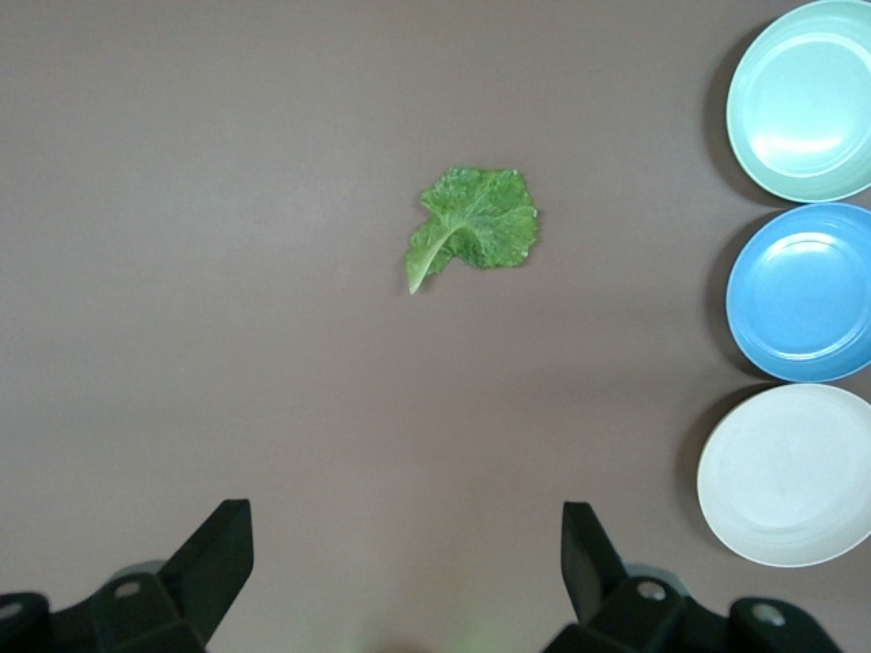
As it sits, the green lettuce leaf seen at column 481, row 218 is 24 millimetres tall.
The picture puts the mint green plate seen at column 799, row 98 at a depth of 550 millimetres.
